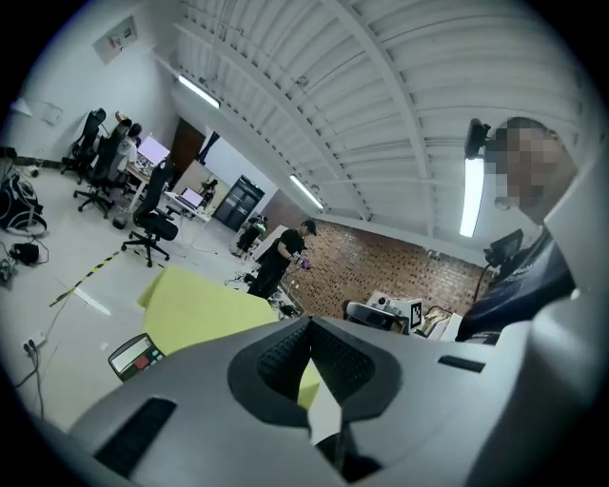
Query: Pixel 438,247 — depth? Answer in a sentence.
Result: The camera sees pixel 438,247 at a depth of 2.0 m.
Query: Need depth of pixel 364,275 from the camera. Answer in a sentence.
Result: From the viewpoint of this photo, pixel 364,275 is 2.7 m away.
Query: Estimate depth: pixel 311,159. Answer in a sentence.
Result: From the look of it, pixel 311,159 is 2.8 m from the camera.
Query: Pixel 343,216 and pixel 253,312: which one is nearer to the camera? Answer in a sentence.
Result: Looking at pixel 343,216 and pixel 253,312, what sits nearer the lens is pixel 253,312.
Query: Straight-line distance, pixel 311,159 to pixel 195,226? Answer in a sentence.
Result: The 3D distance between pixel 311,159 and pixel 195,226 comes to 3.7 m.
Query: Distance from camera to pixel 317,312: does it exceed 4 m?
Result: nope
